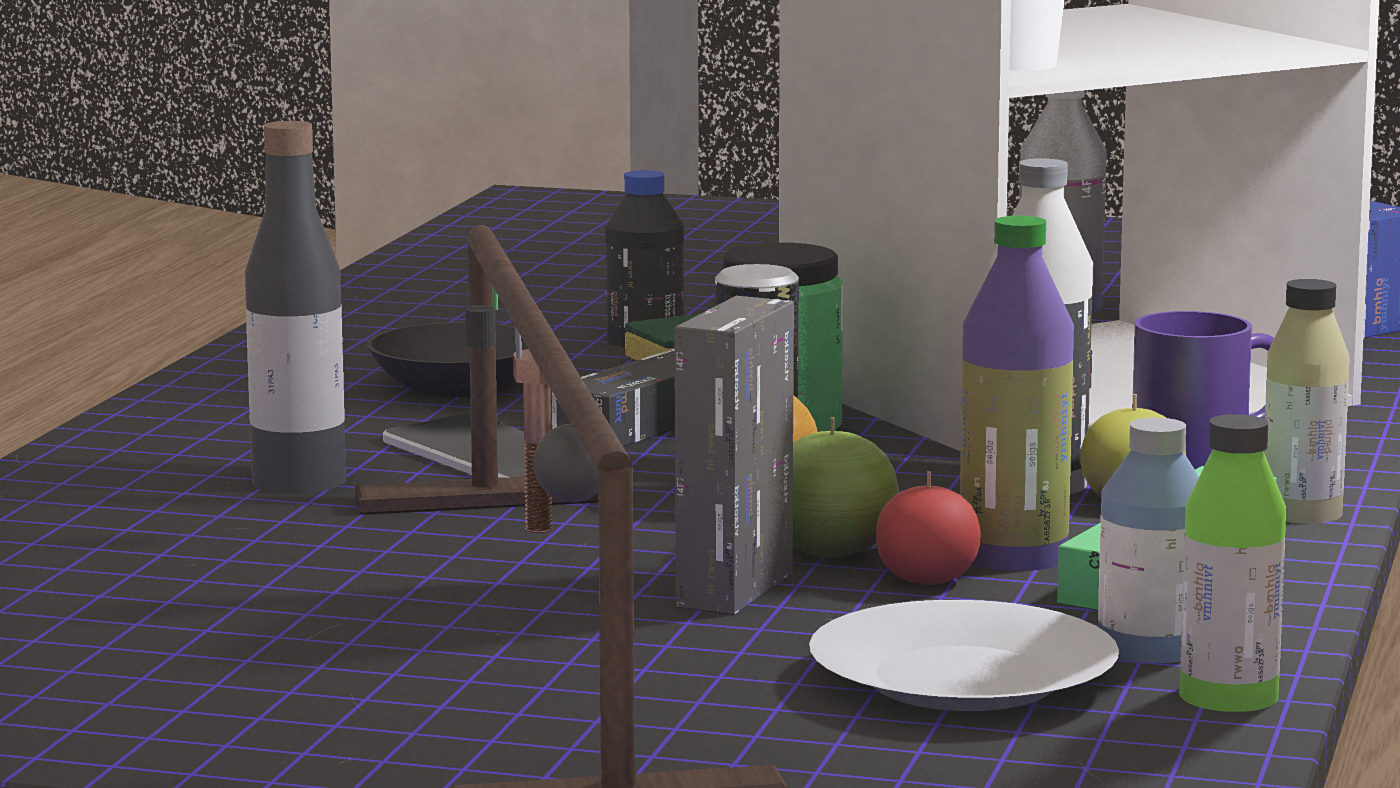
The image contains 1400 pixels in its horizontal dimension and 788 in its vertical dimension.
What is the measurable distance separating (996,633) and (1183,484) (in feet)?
0.433

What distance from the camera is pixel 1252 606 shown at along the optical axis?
1789 mm

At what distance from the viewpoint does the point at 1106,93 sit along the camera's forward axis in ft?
18.151

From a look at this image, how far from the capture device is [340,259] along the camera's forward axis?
165.57 inches

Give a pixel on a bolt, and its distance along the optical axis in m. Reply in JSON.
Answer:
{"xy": [532, 436], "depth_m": 1.990}

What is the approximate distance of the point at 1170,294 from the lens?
2.580 metres

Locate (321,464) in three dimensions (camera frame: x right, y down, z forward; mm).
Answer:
(-240, 45, 2205)

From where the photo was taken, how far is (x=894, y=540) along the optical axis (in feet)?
6.540

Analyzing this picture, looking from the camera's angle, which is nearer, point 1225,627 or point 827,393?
point 1225,627

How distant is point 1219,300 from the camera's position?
2530mm

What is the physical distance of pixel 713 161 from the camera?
6.052 meters

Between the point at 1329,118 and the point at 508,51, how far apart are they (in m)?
1.821

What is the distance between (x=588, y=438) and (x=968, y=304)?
653mm

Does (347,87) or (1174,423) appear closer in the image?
(1174,423)

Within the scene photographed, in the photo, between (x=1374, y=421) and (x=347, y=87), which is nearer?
(x=1374, y=421)

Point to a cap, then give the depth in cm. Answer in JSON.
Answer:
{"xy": [480, 326], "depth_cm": 207.4}

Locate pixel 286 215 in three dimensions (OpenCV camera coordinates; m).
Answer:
(-0.258, -0.111, 2.174)

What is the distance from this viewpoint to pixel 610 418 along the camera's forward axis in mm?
2296

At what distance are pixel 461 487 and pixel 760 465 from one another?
0.271m
